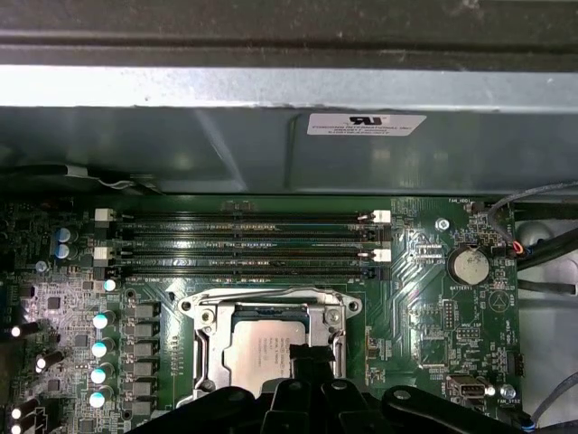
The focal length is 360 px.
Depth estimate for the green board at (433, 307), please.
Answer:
0.202 meters
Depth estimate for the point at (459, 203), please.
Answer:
0.207 meters
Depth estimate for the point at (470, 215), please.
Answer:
0.207 meters
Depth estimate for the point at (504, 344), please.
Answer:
0.202 meters
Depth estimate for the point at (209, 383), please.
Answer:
0.190 meters
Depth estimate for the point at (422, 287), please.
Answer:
0.203 meters
